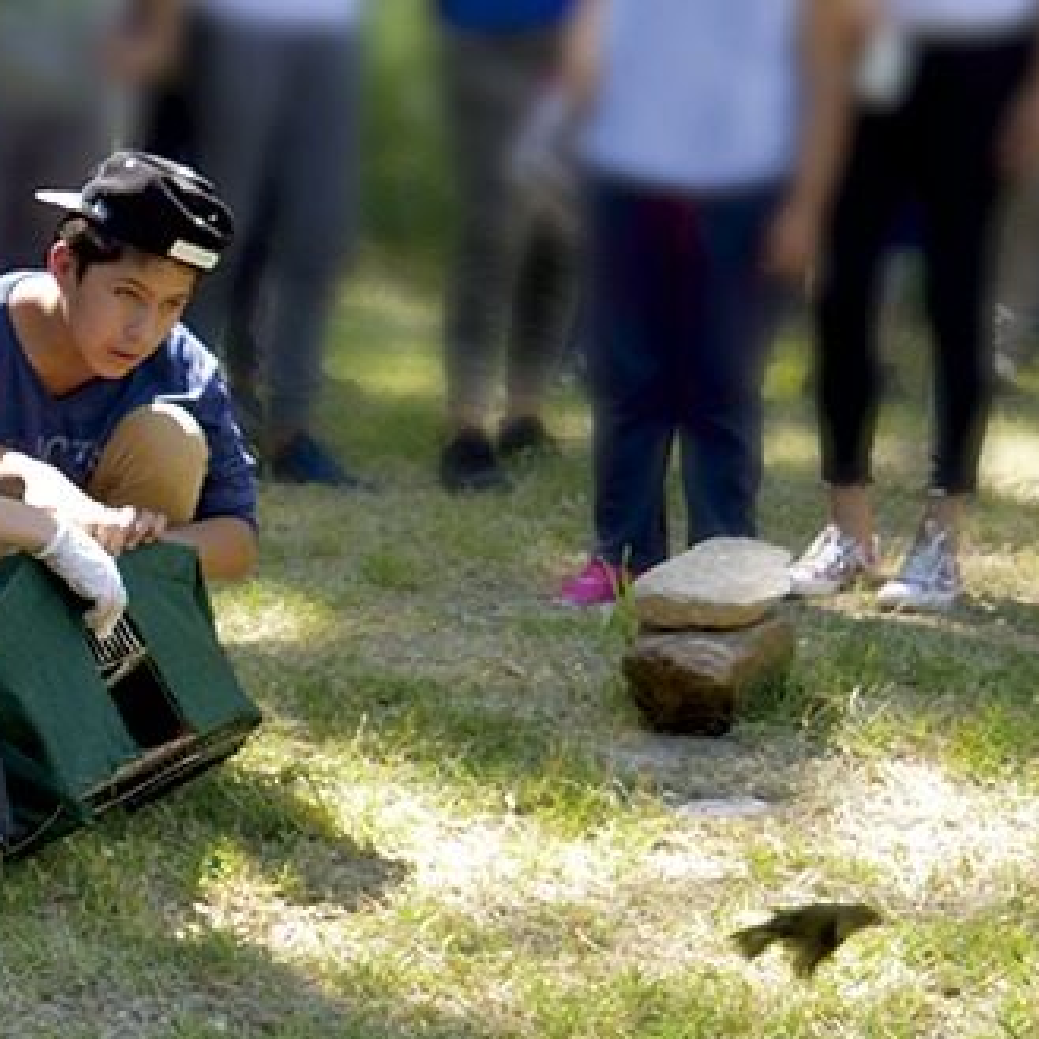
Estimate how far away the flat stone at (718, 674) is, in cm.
507.0
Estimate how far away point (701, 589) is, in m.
5.098
